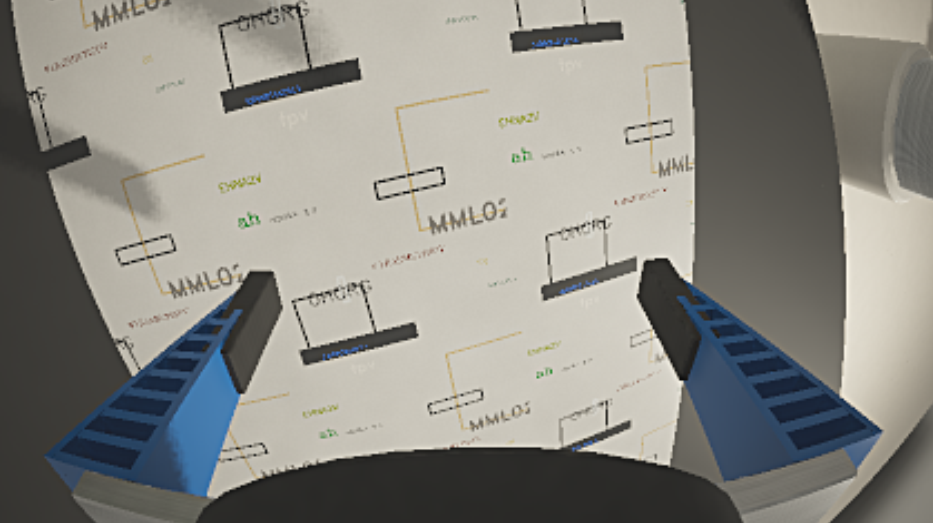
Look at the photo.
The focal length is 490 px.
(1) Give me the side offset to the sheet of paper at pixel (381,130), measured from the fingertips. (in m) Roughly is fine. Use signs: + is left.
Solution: 0.02
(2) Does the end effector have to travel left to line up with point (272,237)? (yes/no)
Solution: Yes
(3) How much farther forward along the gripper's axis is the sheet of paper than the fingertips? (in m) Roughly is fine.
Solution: 0.03
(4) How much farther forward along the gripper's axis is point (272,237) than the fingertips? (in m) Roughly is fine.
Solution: 0.02
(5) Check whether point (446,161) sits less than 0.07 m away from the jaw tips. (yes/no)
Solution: Yes
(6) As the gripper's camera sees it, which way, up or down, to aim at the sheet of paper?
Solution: up
